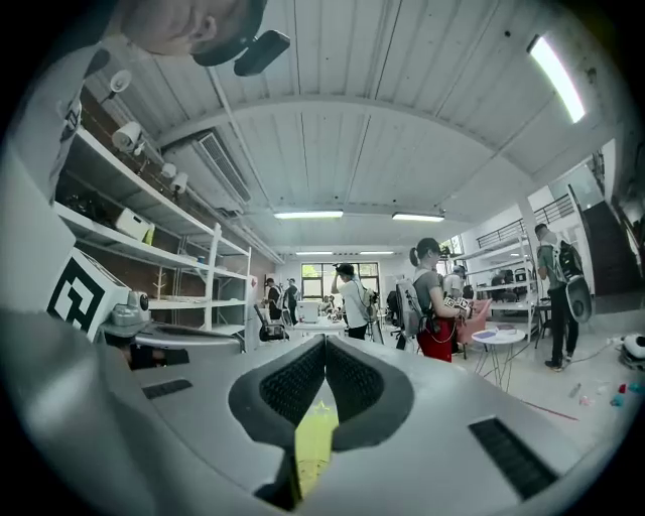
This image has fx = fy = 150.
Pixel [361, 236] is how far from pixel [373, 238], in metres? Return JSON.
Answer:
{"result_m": 0.447}
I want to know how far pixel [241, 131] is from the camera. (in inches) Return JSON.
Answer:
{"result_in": 54.2}
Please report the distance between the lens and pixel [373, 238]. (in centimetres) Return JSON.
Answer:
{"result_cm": 463.8}
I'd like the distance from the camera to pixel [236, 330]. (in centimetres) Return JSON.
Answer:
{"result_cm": 217.2}
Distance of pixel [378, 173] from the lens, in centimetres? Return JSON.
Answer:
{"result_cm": 217.8}
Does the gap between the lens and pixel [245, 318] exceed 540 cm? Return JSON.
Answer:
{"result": false}
